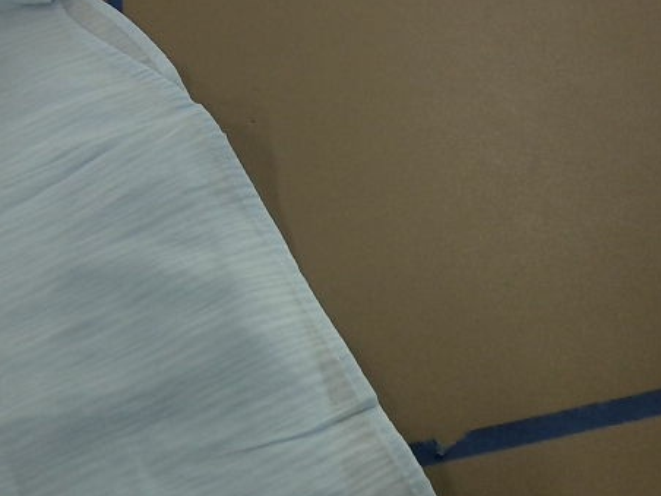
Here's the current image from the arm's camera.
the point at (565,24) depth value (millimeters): 357
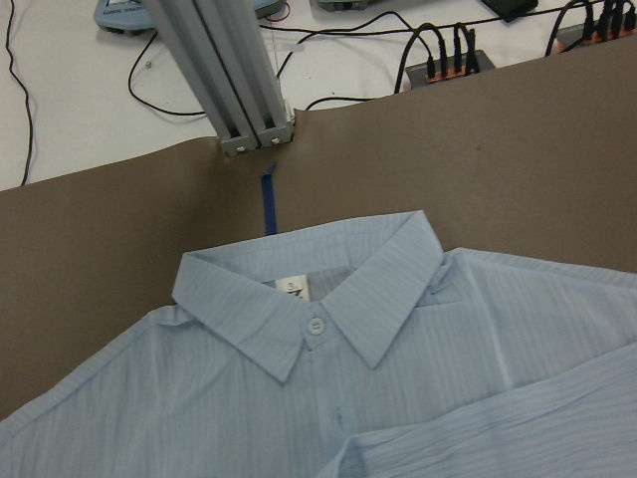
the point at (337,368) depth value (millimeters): 337
